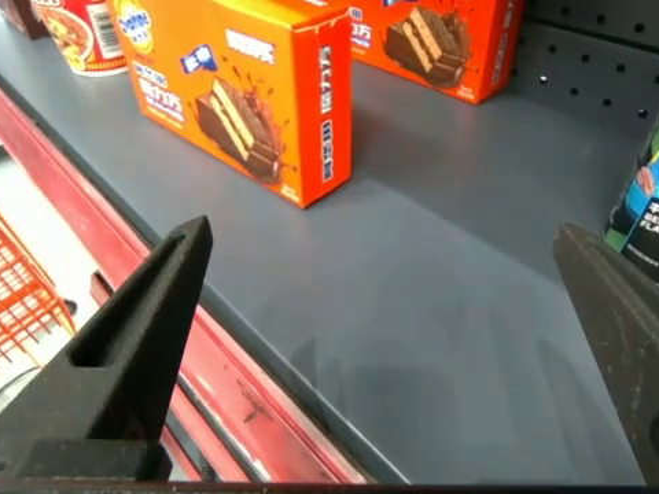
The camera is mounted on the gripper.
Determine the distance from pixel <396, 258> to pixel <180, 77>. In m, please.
Roughly 0.183 metres
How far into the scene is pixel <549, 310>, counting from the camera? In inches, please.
Roughly 8.8 inches
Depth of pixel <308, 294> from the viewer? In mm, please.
Roughly 235 millimetres
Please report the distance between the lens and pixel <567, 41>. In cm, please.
Roughly 33.0 centimetres
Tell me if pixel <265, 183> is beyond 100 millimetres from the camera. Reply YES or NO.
YES
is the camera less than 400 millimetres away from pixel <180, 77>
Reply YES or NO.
YES
